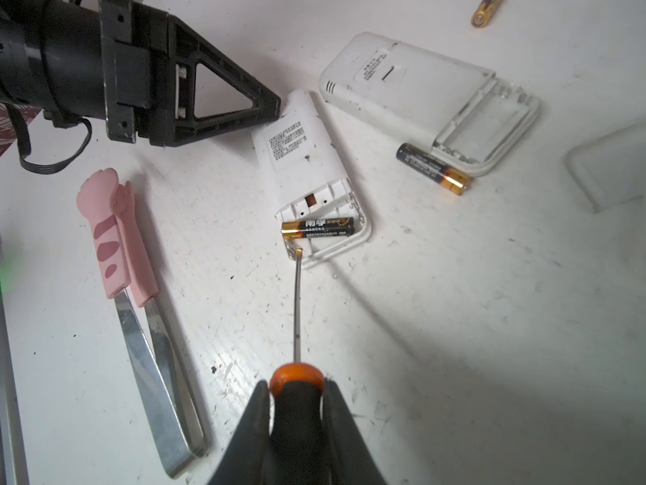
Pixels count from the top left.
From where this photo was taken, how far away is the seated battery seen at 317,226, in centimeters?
15.9
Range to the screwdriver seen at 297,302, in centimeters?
15.2
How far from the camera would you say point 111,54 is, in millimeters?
123
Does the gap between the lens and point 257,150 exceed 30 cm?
no
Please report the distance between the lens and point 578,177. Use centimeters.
14.1
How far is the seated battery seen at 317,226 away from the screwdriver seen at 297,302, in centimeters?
4.2
